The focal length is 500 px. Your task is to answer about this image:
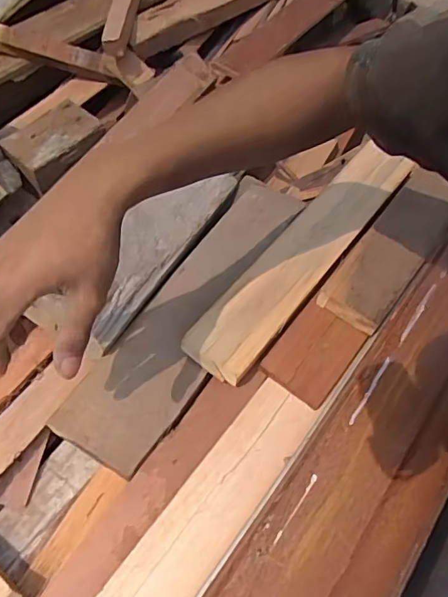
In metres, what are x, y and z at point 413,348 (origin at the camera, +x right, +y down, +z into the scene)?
(0.199, 0.053, 0.520)

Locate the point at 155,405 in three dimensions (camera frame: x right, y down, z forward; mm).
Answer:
(-71, 112, 527)

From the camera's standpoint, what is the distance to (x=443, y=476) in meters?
0.456

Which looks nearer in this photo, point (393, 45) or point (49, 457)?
point (393, 45)

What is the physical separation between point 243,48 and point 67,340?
0.624 metres

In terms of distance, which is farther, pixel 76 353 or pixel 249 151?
pixel 249 151

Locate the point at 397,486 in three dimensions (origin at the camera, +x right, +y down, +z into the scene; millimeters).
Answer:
(156, 169, 447)

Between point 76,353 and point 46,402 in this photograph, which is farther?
point 46,402

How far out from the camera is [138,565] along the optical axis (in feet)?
1.443

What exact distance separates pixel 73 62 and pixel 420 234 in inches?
22.05

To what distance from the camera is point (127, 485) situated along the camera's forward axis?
1.626 feet

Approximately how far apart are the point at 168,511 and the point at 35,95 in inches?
25.75

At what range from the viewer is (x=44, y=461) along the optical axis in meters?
0.544

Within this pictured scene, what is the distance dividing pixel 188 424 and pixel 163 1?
0.699m

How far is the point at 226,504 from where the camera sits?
47.0 cm

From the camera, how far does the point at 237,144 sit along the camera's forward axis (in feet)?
1.253

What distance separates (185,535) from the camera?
1.492 ft

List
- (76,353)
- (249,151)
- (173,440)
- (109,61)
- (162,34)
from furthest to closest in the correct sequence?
(162,34), (109,61), (173,440), (249,151), (76,353)

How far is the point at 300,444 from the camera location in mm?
500

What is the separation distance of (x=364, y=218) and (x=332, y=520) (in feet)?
1.224

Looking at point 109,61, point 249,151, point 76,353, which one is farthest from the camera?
point 109,61

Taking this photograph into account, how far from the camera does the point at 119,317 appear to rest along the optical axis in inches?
22.06

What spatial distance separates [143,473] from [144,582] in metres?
0.094
